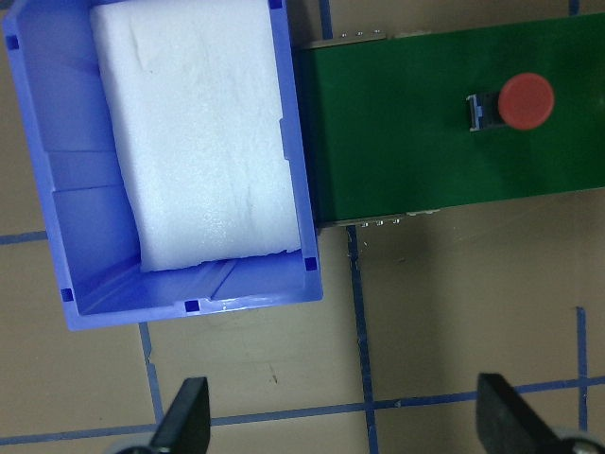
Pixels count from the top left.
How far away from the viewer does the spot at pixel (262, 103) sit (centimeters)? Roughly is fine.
42 cm

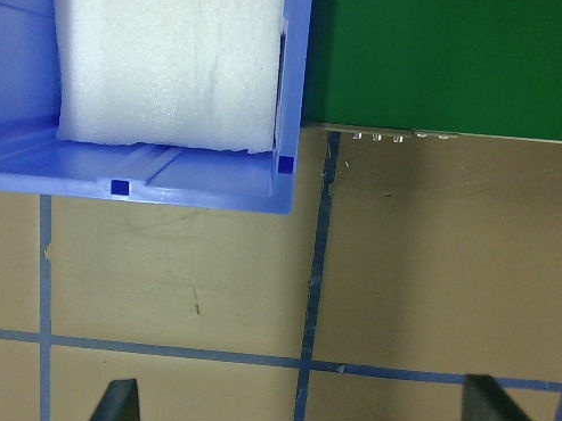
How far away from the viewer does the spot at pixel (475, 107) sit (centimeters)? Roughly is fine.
36 cm

